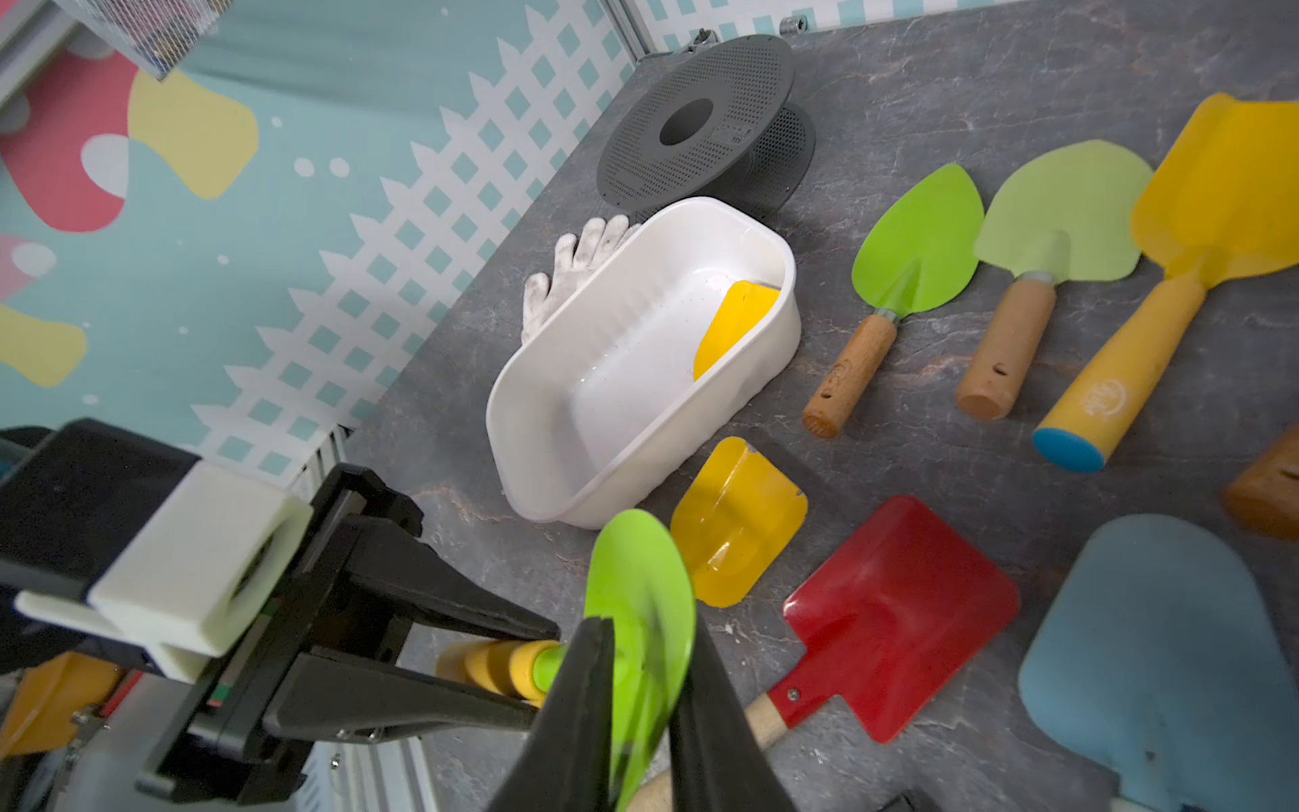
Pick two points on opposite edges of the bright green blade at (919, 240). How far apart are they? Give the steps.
Physical span ≈ 7.5 cm
Opposite edges: (889, 209), (964, 287)
Apparent span = √((964 - 889)² + (287 - 209)²) = 108 px
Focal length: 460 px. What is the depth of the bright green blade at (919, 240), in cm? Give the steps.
Distance = focal length · physical span / apparent span = 460 · 7.5 / 108 = 31.9 cm
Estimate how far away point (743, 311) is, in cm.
34.3
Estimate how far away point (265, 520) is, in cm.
11.5
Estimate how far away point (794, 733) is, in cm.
22.6
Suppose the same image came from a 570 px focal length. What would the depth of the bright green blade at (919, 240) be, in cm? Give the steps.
Distance = focal length · physical span / apparent span = 570 · 7.5 / 108 = 39.6 cm
